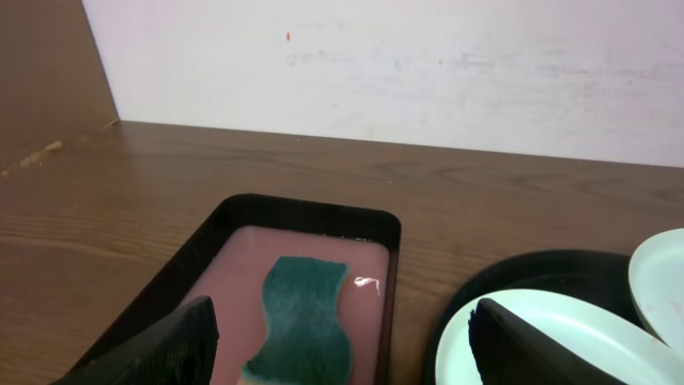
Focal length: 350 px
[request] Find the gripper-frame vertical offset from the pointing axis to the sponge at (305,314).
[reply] 123 mm down
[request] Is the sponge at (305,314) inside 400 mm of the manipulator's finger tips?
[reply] yes
